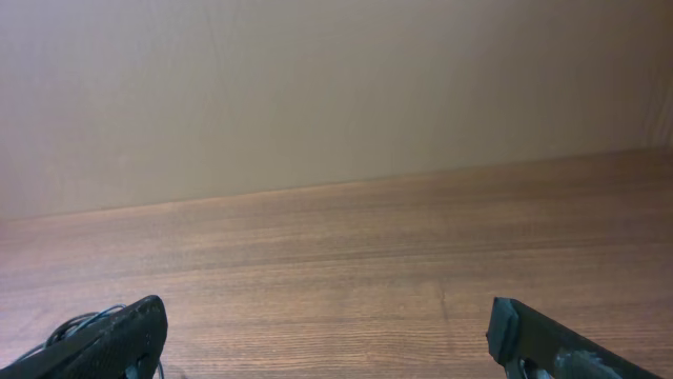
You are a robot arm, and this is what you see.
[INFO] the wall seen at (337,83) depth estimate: 565 mm.
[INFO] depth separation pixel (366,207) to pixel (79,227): 92 mm.
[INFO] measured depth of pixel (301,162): 630 mm.
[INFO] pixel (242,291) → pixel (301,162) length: 290 mm.
